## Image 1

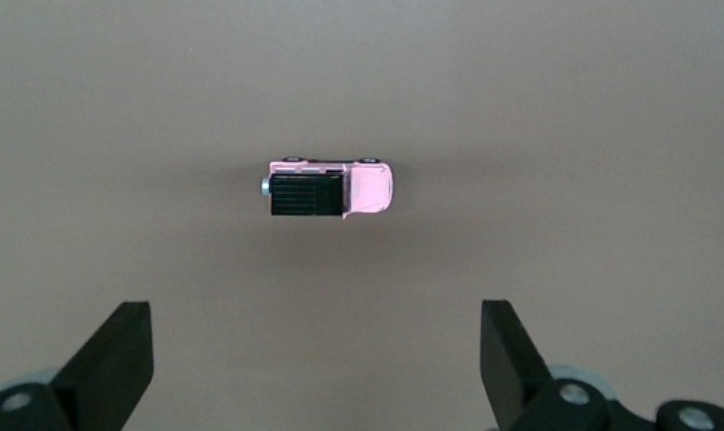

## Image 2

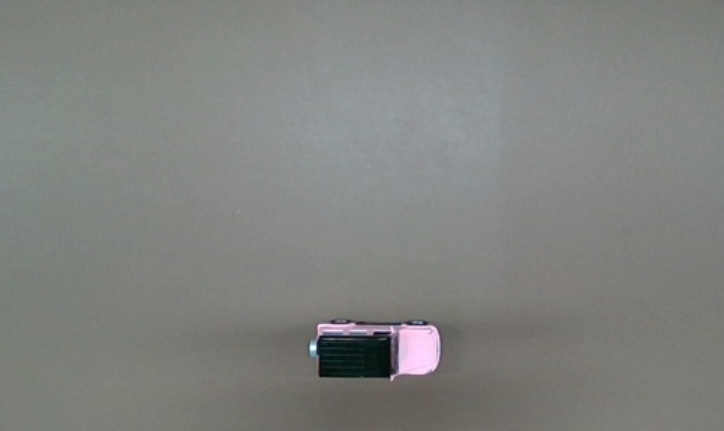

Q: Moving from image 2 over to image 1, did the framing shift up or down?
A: down
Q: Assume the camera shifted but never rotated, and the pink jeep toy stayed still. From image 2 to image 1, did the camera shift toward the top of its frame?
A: no
